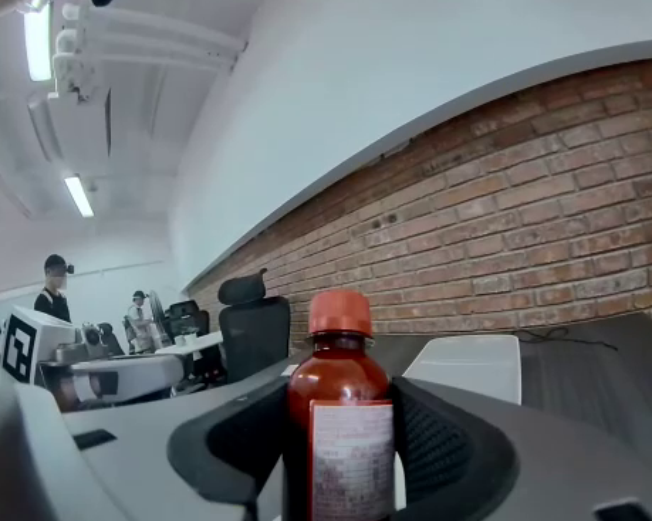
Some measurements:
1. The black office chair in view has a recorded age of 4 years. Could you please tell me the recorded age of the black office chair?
4 years
2. What depth does the camera see the small dark-red bottle located at column 340, row 459 at? Answer in centimeters. Answer in JSON.
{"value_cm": 6.3}
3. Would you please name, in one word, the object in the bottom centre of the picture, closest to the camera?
Bottle
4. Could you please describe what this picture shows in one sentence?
A wide-angle view of an indoor workspace shows a reddish-brown bottle with a red cap in the foreground, a brick wall on the right, and office chairs and two people in the background on the left.
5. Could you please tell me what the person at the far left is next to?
A white box with a black-and-white marker
